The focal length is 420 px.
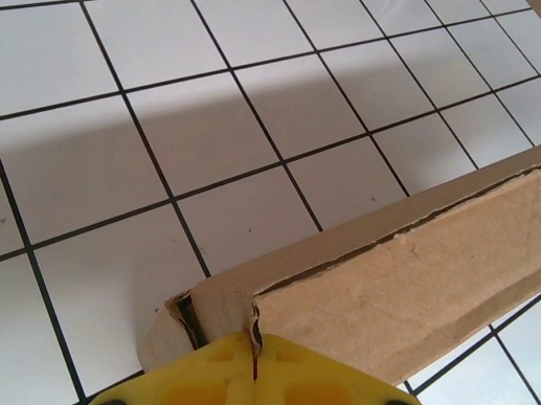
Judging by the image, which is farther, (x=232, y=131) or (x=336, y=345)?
(x=232, y=131)

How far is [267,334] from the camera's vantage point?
0.090 metres

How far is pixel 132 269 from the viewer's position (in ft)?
0.887

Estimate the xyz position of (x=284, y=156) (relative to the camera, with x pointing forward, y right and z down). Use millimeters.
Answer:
(351, 11, -39)

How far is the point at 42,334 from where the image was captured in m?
0.236

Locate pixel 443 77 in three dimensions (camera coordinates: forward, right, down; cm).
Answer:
(46.9, 19.1, -13.8)

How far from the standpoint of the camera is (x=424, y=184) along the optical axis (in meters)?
0.392

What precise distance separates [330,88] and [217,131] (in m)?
0.130

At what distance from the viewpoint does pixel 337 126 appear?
38.6 cm

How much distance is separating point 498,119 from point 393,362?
438 millimetres

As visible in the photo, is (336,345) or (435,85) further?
(435,85)

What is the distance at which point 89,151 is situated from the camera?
11.54 inches

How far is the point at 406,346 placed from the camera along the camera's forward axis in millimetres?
119

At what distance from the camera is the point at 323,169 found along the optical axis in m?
0.359

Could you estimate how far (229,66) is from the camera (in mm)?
371

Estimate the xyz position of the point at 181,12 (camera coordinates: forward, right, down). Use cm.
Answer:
(37.9, -8.2, -17.7)

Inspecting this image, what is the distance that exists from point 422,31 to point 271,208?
1.042ft

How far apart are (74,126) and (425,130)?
0.326 m

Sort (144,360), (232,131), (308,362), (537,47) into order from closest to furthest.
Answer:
1. (308,362)
2. (144,360)
3. (232,131)
4. (537,47)

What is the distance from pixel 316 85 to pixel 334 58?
0.151 ft

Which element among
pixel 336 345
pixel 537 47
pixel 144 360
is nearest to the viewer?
pixel 336 345

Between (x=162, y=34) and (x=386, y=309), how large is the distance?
0.329m

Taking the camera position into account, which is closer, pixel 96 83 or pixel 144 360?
pixel 144 360
